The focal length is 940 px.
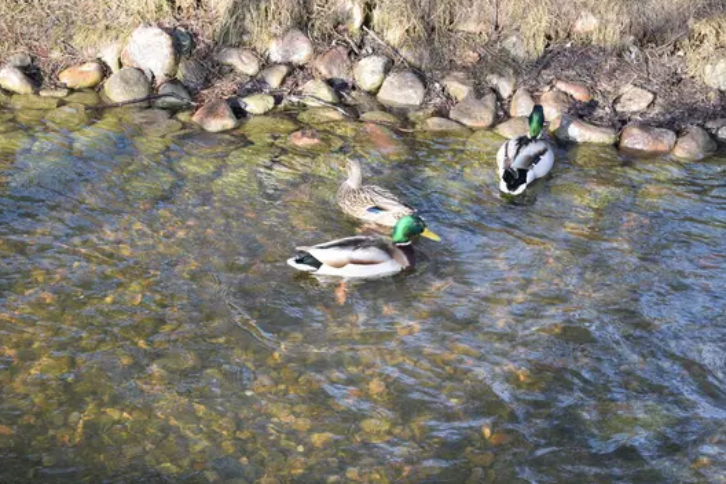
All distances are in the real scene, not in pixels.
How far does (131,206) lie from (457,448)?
399cm

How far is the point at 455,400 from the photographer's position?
5.90 metres

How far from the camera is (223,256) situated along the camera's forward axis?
744cm

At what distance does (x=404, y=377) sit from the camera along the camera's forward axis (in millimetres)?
6113

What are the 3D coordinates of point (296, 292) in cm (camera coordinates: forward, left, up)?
(710, 50, -38)

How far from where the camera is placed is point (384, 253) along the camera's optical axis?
739cm

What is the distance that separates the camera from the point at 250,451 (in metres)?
5.37

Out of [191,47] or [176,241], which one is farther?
[191,47]

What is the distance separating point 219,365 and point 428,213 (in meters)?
3.04

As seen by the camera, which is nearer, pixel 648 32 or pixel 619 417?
pixel 619 417

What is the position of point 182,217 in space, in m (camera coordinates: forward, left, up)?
(8.01, 1.53, 0.20)

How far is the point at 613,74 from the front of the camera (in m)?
11.1

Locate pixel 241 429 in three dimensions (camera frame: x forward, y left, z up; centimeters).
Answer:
(555, 71, -110)

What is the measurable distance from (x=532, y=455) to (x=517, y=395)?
24.1 inches

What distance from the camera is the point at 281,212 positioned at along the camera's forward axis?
827cm

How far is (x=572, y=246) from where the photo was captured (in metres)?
7.92

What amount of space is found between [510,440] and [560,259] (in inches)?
98.6

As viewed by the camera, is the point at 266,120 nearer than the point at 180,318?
No

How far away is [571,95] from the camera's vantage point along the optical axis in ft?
35.6

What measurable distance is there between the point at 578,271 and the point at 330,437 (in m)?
2.90

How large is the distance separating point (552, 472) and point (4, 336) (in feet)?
11.8

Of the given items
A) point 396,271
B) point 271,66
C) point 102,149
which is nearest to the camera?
point 396,271

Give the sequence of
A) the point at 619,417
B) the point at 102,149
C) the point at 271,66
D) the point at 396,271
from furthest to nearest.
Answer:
the point at 271,66 > the point at 102,149 > the point at 396,271 > the point at 619,417
